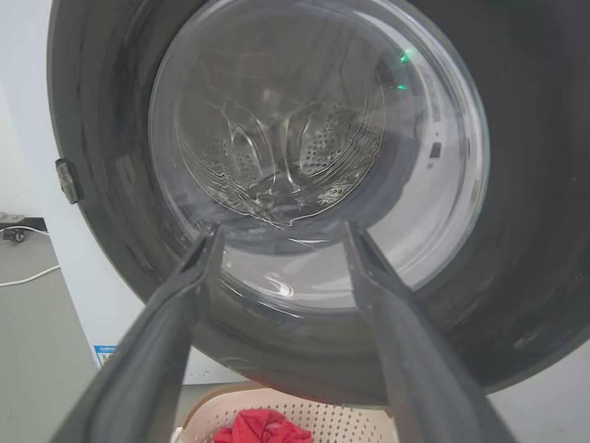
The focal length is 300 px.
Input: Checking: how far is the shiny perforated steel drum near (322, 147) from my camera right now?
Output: 40.8 cm
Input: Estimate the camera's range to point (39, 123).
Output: 30.8 cm
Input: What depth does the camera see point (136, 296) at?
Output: 43.6 cm
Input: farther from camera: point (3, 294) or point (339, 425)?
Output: Point (3, 294)
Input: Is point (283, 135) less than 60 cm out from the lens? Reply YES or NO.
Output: YES
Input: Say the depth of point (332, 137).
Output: 40.1 cm
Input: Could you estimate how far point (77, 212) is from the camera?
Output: 36.3 cm
